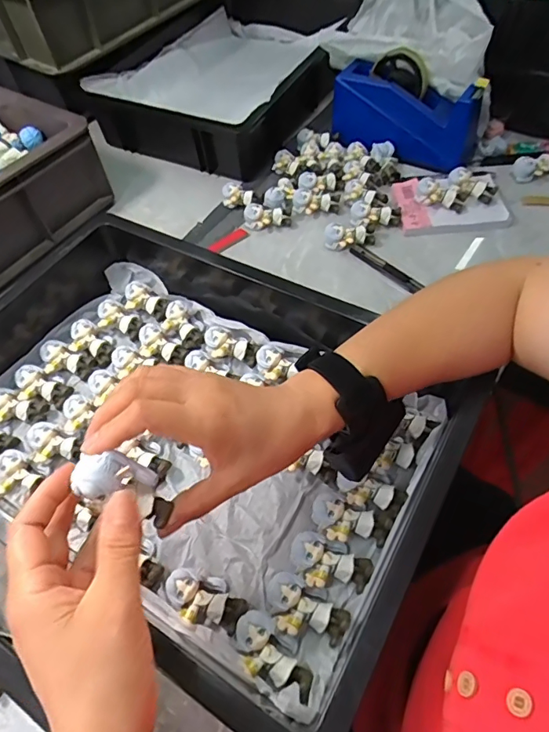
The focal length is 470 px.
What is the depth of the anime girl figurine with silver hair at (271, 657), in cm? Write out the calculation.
Opposite edges: (239, 616), (305, 705)
Real size ≈ 7.9 cm
Size in the image = √((305 - 239)² + (705 - 616)²) = 111 px
Depth = focal length × real size / size in the image = 470 × 7.9 / 111 = 33.5 cm
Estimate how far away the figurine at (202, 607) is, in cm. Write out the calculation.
Opposite edges: (164, 585), (248, 610)
Real size ≈ 7.0 cm
Size in the image = √((248 - 164)² + (610 - 585)²) = 88 px
Depth = focal length × real size / size in the image = 470 × 7.0 / 88 = 37.4 cm
